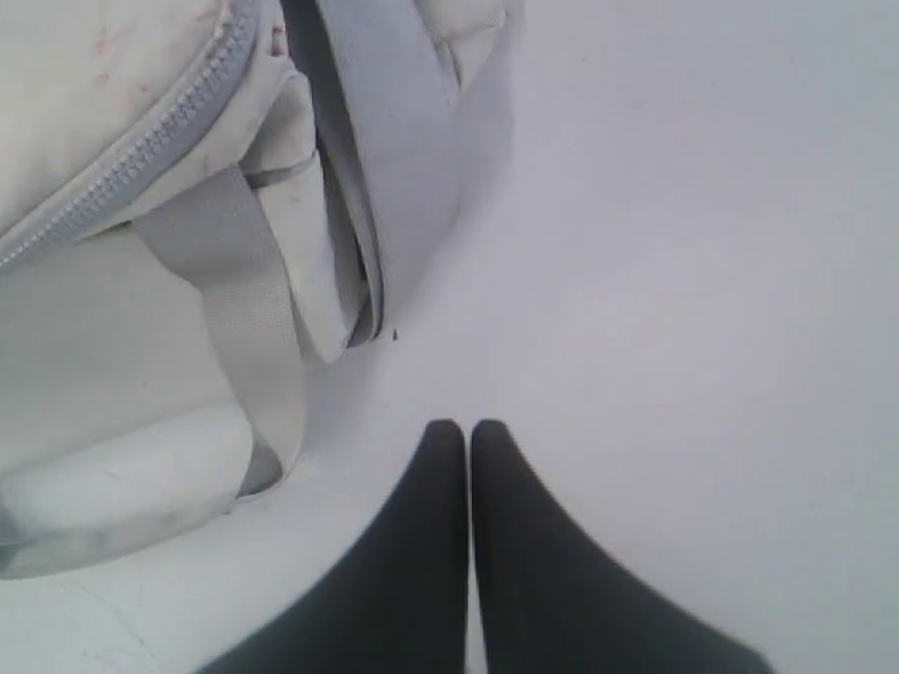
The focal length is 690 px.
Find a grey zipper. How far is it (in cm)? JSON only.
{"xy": [186, 122], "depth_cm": 19.0}
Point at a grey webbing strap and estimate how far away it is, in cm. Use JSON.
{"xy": [211, 235], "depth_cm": 22.3}
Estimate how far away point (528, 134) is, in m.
0.276
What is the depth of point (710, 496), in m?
0.281
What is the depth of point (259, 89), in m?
0.193
